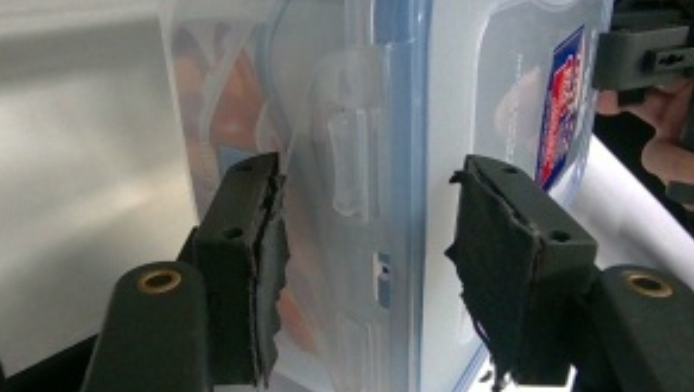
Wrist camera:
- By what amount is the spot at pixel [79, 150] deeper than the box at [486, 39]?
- 3.7 cm.
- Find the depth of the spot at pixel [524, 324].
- 7.8 cm.
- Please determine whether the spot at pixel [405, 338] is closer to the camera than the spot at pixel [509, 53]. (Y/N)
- Y.
